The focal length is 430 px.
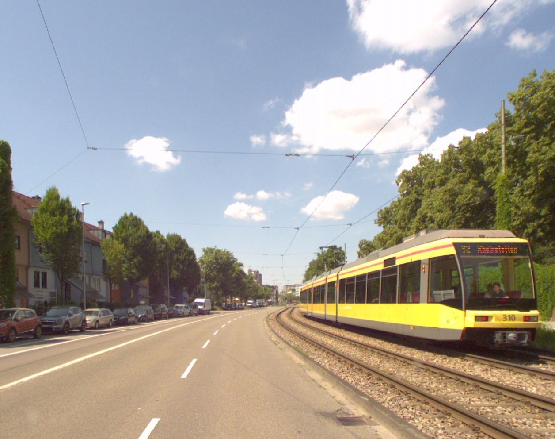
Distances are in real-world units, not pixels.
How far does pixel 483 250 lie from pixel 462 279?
5.26m

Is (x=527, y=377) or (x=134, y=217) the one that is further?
(x=134, y=217)

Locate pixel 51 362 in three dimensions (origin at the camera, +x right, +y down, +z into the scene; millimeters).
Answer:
(-6097, 3718, 10446)

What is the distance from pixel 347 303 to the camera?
2102cm

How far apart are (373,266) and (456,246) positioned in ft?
20.0

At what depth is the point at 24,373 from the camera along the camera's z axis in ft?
28.4

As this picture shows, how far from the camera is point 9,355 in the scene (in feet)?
40.4

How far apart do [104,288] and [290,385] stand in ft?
153

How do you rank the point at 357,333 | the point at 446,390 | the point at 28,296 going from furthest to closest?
the point at 28,296 → the point at 357,333 → the point at 446,390

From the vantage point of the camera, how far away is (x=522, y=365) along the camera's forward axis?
9.12 metres

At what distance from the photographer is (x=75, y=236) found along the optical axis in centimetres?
3398

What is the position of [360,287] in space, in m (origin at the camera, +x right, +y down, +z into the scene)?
(3.56, 3.04, 19.31)

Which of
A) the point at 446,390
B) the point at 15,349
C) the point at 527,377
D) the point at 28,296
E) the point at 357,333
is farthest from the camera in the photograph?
the point at 28,296

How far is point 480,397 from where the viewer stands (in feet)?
22.7

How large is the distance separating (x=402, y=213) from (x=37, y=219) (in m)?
38.9

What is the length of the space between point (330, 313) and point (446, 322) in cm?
1379

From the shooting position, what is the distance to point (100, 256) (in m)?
48.5

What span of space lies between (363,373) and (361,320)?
9.70 meters

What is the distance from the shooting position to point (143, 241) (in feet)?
169

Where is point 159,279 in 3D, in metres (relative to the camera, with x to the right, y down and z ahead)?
(-18.24, 8.92, 63.15)

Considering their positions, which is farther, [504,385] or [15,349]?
[15,349]

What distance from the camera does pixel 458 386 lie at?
7.77m

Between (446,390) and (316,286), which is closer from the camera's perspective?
(446,390)
